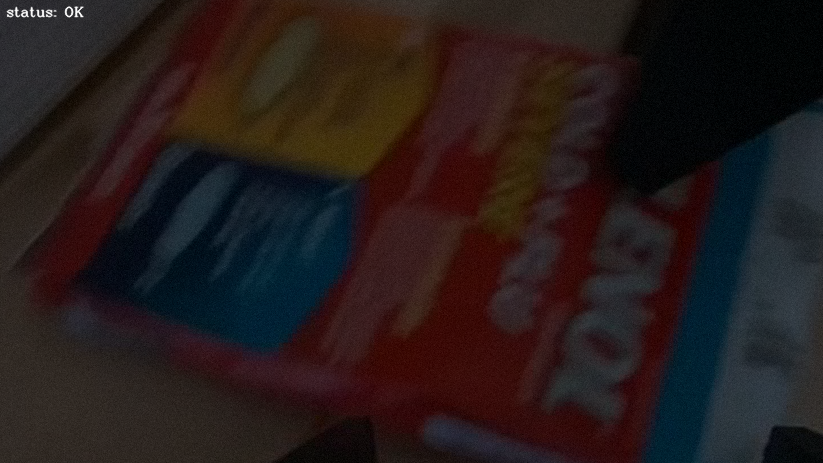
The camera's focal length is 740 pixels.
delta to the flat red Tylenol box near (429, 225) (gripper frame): left by 0.024 m, up by 0.026 m, forward by 0.035 m
